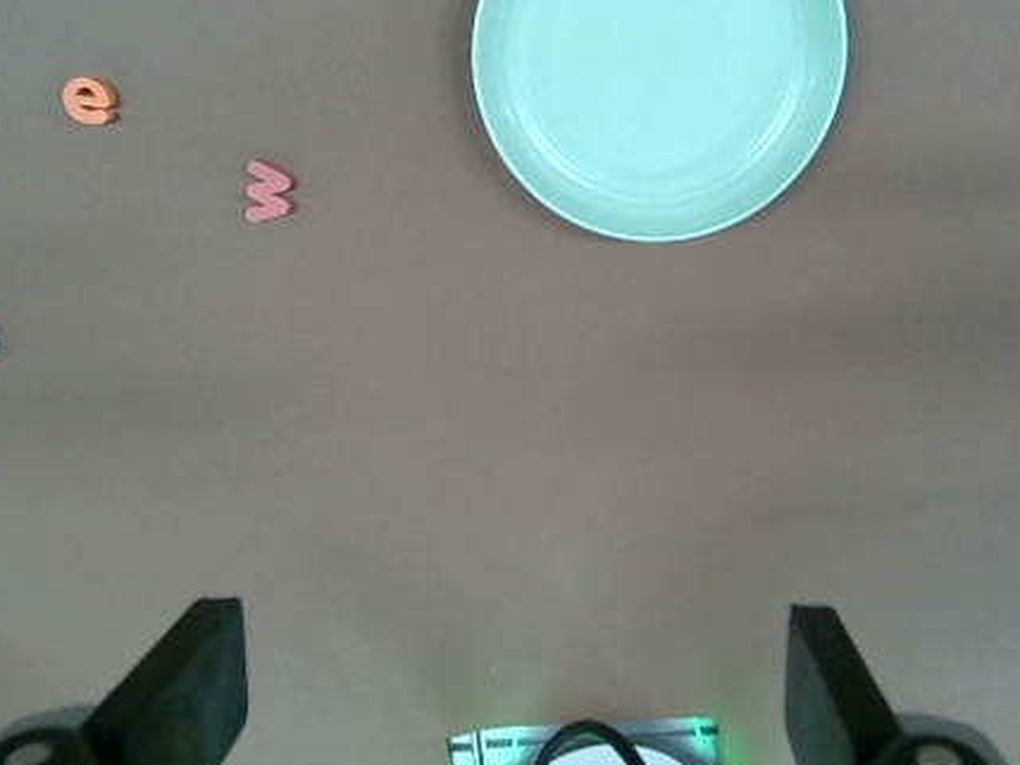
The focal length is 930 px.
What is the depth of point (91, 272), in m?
0.541
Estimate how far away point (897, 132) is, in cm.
52.4
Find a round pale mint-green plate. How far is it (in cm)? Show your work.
Location: (661, 34)
Edges: (473, 48), (844, 48)
Span in pixels = 844 - 473 = 371 px
True span ≈ 19.6 cm
Distance = focal length · true span / span in pixels = 930 · 19.6 / 371 = 49.1 cm
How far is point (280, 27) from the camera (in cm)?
49.7
